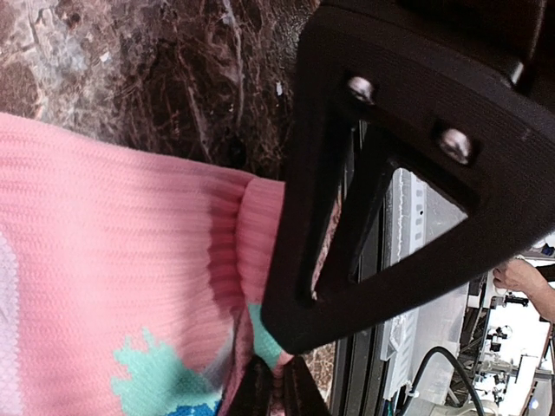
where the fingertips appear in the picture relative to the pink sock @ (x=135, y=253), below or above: Below
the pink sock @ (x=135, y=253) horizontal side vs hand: Left
